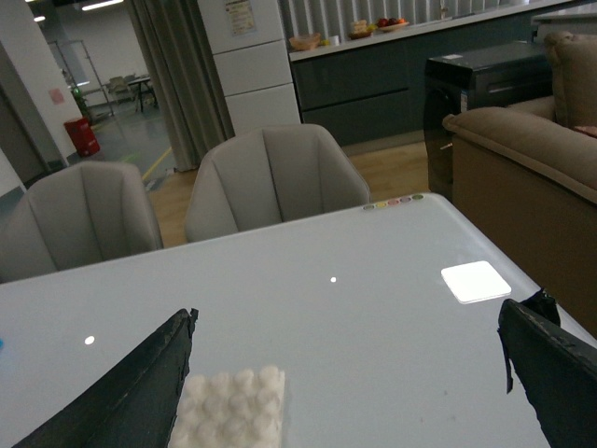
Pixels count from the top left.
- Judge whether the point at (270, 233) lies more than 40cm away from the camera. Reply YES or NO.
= YES
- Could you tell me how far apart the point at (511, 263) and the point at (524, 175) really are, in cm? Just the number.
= 75.6
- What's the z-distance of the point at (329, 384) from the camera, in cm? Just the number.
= 46.7
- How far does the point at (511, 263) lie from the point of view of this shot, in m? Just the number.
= 0.592
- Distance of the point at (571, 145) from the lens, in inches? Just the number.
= 41.6
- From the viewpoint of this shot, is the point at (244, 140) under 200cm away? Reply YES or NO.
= YES
